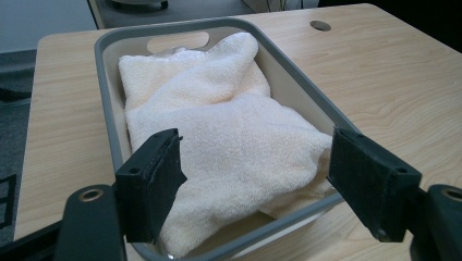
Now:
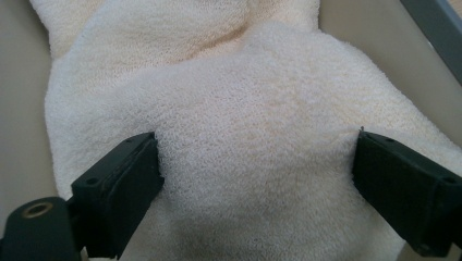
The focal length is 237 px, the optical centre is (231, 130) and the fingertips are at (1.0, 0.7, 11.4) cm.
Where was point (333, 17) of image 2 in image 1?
[277, 96]
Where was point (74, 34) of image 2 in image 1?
[142, 98]
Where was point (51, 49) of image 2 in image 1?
[126, 106]
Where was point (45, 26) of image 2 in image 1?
[126, 95]
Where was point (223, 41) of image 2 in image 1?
[221, 102]
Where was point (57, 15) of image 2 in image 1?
[136, 89]
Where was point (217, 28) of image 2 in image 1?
[218, 95]
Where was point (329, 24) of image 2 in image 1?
[276, 97]
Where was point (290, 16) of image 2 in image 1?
[255, 93]
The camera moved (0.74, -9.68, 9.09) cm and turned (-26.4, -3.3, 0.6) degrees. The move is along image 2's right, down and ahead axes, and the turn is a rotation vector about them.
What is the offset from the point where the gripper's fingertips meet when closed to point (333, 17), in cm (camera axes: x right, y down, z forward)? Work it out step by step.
In image 1: (277, 96)
Lens distortion: small
With the camera's turn undone = (277, 96) rotated by (26.4, 3.3, -0.6) degrees = (301, -36)
Parallax in y = -36 - 17 = -53 px
Pixels from centre = -36 - 130 = -166 px
Depth = (focal length * move down - pixels from centre * move ahead) / parallax = (237 * (-9.68) - (-166) * 9.09) / (-53) = (-2294.16 - (-1508.94)) / (-53) = -785.22 / (-53) = 14.8 cm
Right of the camera = (x - centre x) * depth / focal length = (333 - 231) * 14.8 / 237 = 6.4 cm
Down from the camera = (y - centre y) * depth / focal length = (17 - 130) * 14.8 / 237 = -7.1 cm
From the fingertips = (right, down, depth) - fingertips = (6.4, -7.1, 14.8) - (1.0, 0.7, 11.4) = (5.4, -7.8, 3.4) cm
Between the fingers? no
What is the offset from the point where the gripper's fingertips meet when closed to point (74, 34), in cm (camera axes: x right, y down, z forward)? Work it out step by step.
In image 1: (142, 98)
Lens distortion: small
With the camera's turn undone = (142, 98) rotated by (26.4, 3.3, -0.6) degrees = (141, -27)
Parallax in x = 141 - 74 = 67 px
Pixels from centre = 141 - 231 = -90 px
Depth = (focal length * move right - pixels from centre * move ahead) / parallax = (237 * 0.74 - (-90) * 9.09) / 67 = (175.38 - (-818.1)) / 67 = 993.48 / 67 = 14.8 cm
Right of the camera = (x - centre x) * depth / focal length = (74 - 231) * 14.8 / 237 = -9.8 cm
Down from the camera = (y - centre y) * depth / focal length = (34 - 130) * 14.8 / 237 = -6.0 cm
From the fingertips = (right, down, depth) - fingertips = (-9.8, -6.0, 14.8) - (1.0, 0.7, 11.4) = (-10.8, -6.7, 3.4) cm
Between the fingers? no
